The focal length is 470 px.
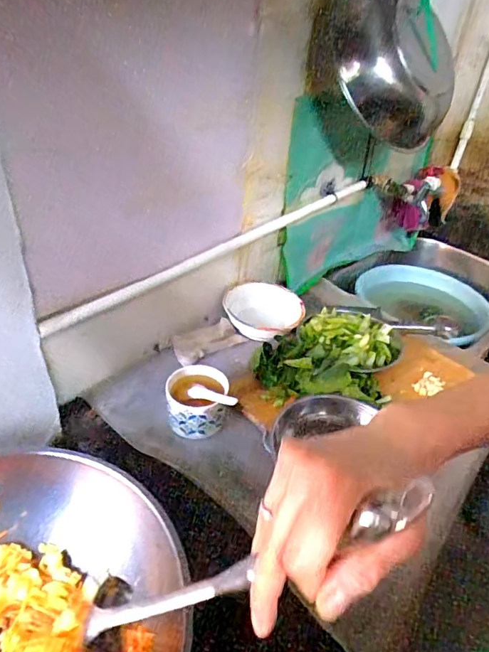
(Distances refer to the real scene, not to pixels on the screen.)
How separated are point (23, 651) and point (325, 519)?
35.3cm

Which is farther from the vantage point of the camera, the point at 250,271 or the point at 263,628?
the point at 250,271

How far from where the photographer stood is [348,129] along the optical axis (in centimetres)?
90.7

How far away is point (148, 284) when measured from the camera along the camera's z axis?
73.2 centimetres

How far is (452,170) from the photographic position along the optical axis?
4.053 ft

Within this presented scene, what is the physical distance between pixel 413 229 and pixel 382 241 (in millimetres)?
87

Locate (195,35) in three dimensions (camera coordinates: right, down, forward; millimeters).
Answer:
(-65, -389, 609)

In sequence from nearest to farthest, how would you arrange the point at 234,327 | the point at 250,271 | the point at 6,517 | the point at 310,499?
1. the point at 310,499
2. the point at 6,517
3. the point at 234,327
4. the point at 250,271

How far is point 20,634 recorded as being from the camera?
1.471 feet

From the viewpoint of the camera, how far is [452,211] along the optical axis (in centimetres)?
129.6

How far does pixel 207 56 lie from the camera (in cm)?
65.0

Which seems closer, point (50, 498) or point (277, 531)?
point (277, 531)

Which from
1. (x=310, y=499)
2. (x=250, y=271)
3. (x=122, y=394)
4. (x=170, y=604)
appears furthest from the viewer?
(x=250, y=271)

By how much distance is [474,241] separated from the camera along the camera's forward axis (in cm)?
129.1

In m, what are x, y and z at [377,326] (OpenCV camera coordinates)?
(0.250, 0.001, 0.864)

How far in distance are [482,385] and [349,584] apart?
0.630m

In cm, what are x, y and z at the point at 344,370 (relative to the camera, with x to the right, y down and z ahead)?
(16.1, 7.2, 74.3)

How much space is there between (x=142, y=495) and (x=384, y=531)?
304mm

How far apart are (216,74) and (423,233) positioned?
0.857 metres

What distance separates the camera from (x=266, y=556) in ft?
0.870

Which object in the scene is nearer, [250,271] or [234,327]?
[234,327]

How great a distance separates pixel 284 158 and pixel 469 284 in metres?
0.696

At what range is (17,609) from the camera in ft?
1.545
